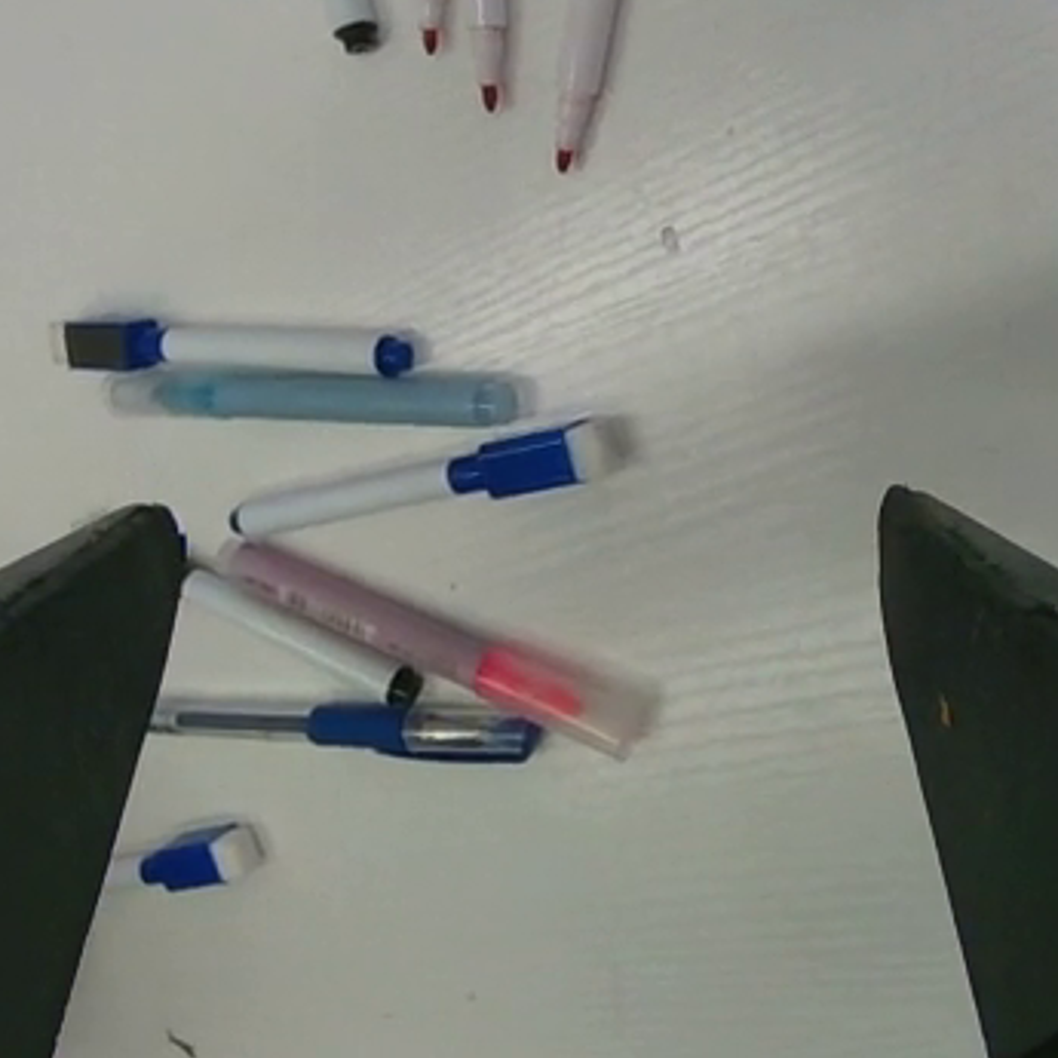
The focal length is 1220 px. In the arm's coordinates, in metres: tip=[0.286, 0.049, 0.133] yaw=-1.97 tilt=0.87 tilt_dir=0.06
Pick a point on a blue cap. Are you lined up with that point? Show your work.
Blue cap: pixel (522, 464)
Going straight down, the gripper lands at: (796, 403)
Offset right in the picture ≈ -0.057 m
Offset up in the picture ≈ -0.016 m
Picture right, in the arm's axes = (cos(yaw), sin(yaw)) = (cos(-1.97), sin(-1.97)) = (-0.389, -0.921)
Picture up, in the arm's axes = (-sin(yaw), cos(yaw)) = (0.921, -0.389)
Move = offset right * picture right + offset up * picture up = -0.057 * (-0.389, -0.921) + (-0.016) * (0.921, -0.389) = (0.007, 0.059) m
Goal = tip + move = (0.286, 0.049) + (0.007, 0.059) = (0.293, 0.108) m
Length of the move = sqrt(0.007^2 + 0.059^2) = 0.059 m
Lined up (within 0.02 m)? 0.059 >= 0.02, so no
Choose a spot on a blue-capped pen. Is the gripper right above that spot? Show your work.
Blue-capped pen: pixel (427, 734)
Going straight down, the gripper lands at: (796, 403)
Offset right in the picture ≈ -0.088 m
Offset up in the picture ≈ -0.085 m
Picture right, in the arm's axes = (cos(yaw), sin(yaw)) = (cos(-1.97), sin(-1.97)) = (-0.389, -0.921)
Picture up, in the arm's axes = (-sin(yaw), cos(yaw)) = (0.921, -0.389)
Move = offset right * picture right + offset up * picture up = -0.088 * (-0.389, -0.921) + (-0.085) * (0.921, -0.389) = (-0.044, 0.114) m
Goal = tip + move = (0.286, 0.049) + (-0.044, 0.114) = (0.242, 0.163) m
Length of the move = sqrt((-0.044)^2 + 0.114^2) = 0.122 m
Lined up (within 0.02 m)? 0.122 >= 0.02, so no
